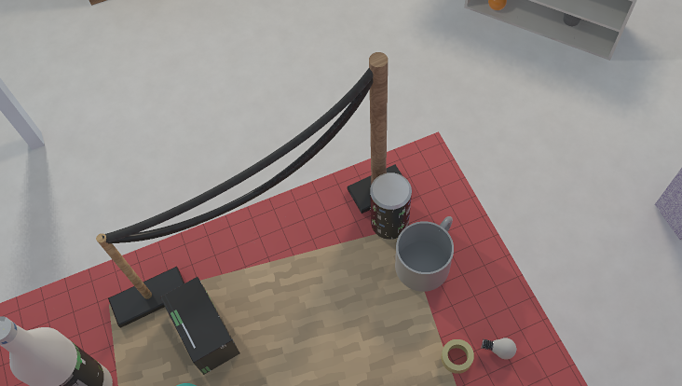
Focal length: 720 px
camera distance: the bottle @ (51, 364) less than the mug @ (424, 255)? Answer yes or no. Yes.
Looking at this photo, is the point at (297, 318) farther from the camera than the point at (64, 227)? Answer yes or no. No.
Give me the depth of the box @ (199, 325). 1102 millimetres.
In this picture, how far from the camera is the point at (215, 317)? 1107 millimetres.
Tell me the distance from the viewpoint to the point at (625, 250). 2141 millimetres.
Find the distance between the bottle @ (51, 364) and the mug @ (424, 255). 591 millimetres.
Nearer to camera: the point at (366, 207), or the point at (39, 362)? The point at (39, 362).
